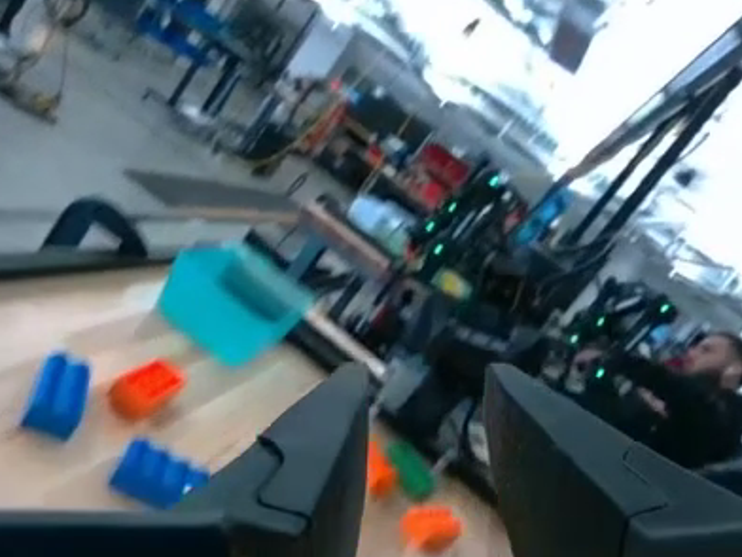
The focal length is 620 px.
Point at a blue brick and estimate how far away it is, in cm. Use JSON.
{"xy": [55, 412], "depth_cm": 39.2}
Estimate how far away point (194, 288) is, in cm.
62.3
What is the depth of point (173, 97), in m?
5.685
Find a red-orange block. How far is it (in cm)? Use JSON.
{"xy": [146, 385], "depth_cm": 47.5}
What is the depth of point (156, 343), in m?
0.577
